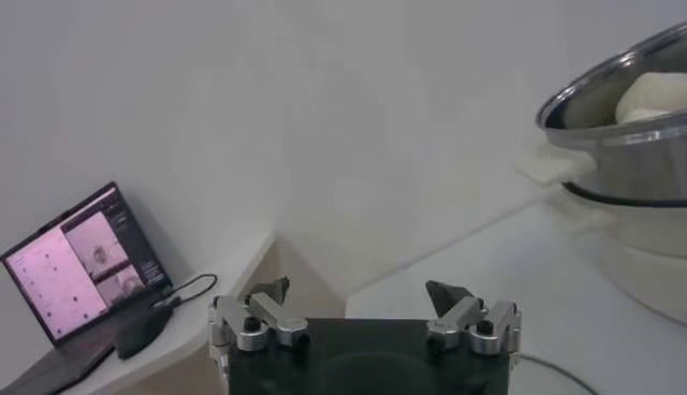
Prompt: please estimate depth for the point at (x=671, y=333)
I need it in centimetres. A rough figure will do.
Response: approx. 34 cm

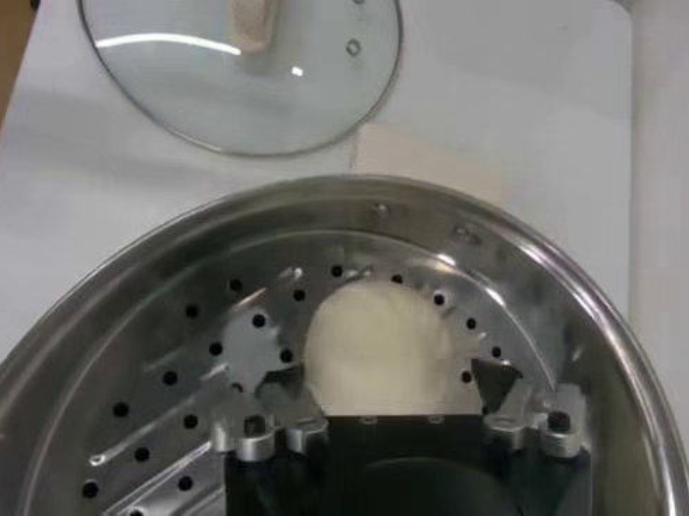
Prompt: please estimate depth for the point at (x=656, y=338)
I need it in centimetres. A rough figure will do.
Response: approx. 45 cm

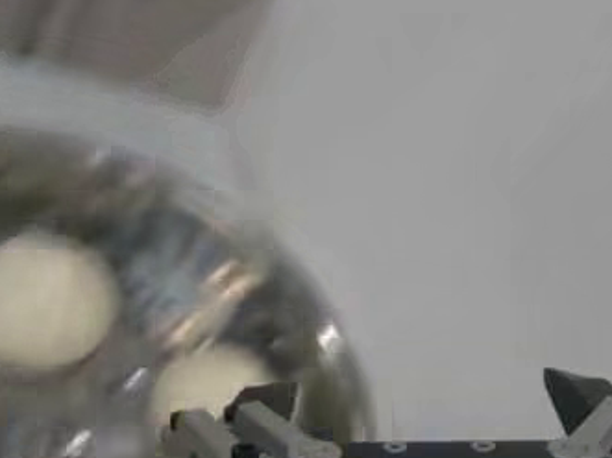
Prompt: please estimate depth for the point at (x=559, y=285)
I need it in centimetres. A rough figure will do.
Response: approx. 47 cm

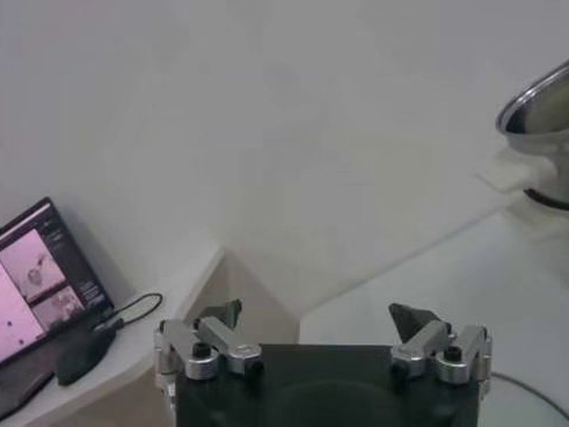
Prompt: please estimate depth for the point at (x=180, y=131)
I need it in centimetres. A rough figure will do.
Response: approx. 70 cm

